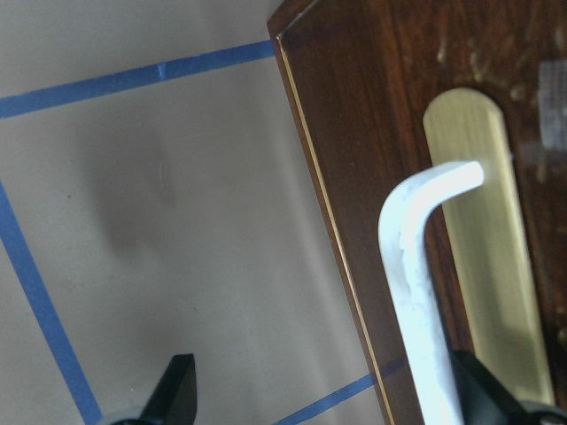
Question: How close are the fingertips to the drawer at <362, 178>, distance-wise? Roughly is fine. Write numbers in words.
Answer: Nine centimetres

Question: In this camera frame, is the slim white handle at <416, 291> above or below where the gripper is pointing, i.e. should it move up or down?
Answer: Up

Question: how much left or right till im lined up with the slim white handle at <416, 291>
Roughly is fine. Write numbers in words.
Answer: Three centimetres right

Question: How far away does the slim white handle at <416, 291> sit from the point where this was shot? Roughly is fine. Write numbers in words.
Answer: Twelve centimetres

